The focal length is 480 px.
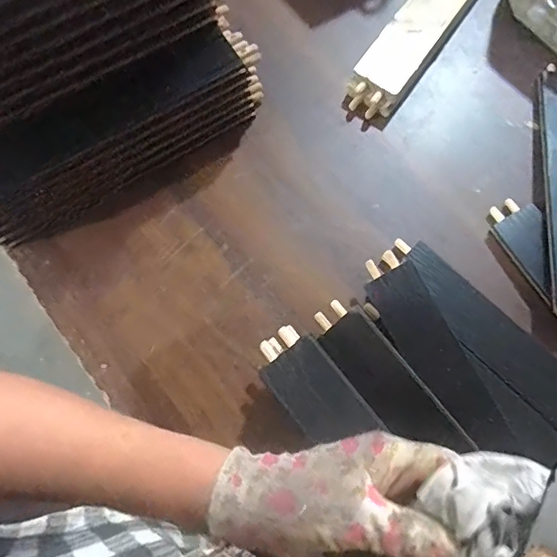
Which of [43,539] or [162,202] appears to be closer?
[43,539]

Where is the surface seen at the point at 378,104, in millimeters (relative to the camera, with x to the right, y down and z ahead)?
(108, -186, 510)

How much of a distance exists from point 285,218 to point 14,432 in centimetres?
30.3

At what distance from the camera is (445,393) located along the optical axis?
1.369 feet

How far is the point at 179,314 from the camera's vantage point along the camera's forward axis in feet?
1.587

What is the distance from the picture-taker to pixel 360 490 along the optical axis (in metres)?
0.250

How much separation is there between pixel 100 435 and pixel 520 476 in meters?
0.232

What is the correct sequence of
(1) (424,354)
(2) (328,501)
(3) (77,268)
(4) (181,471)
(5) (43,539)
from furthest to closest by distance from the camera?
(3) (77,268) → (1) (424,354) → (4) (181,471) → (2) (328,501) → (5) (43,539)

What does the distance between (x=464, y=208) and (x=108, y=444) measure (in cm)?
39.3

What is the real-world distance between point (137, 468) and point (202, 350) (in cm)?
19.2

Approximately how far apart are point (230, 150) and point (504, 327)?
1.102 feet

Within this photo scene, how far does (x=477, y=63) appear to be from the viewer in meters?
0.540

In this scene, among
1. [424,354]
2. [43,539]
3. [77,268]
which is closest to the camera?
[43,539]

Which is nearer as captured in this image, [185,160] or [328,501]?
[328,501]

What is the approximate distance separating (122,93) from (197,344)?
0.800 ft

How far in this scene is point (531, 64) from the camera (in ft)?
1.740

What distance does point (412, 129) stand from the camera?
20.39 inches

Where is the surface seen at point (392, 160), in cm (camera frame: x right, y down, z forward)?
(12.3, -12.7, 50.9)

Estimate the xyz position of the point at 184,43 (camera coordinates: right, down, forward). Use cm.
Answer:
(-8.4, -21.4, 45.5)

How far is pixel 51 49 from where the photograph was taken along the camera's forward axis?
40.5cm

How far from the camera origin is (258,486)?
0.261 meters

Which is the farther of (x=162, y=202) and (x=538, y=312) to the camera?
(x=162, y=202)

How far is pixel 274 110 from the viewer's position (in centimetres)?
53.5
